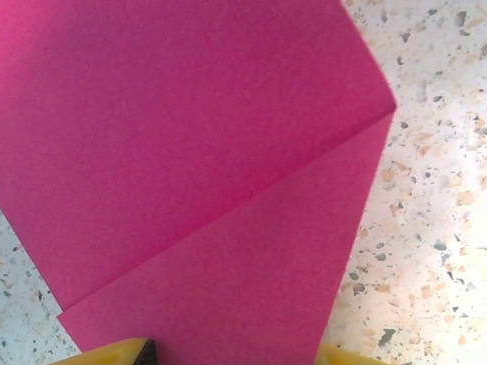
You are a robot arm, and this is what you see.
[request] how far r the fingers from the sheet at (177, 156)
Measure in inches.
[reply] about 1.9 in
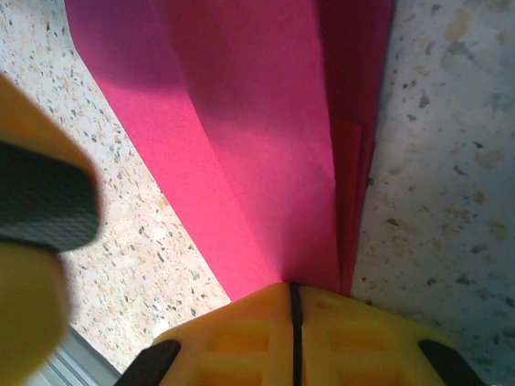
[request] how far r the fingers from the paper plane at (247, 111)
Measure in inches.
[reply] about 2.1 in
